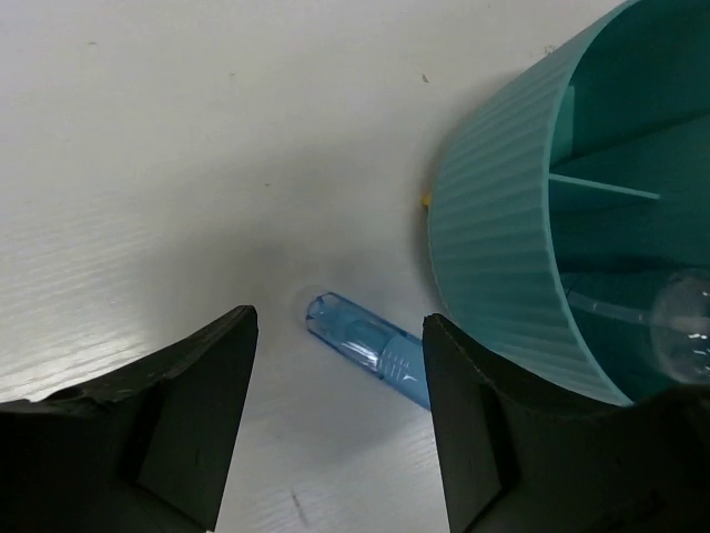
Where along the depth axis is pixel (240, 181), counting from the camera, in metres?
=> Maybe 0.188 m.
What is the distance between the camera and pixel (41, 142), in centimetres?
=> Approximately 16.6 cm.
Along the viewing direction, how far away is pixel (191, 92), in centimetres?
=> Looks like 18.3 cm.
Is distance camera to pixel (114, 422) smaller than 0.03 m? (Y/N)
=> N.
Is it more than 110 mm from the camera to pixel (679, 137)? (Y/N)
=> Y.
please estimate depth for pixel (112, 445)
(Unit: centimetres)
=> Somewhere near 6.3 cm.
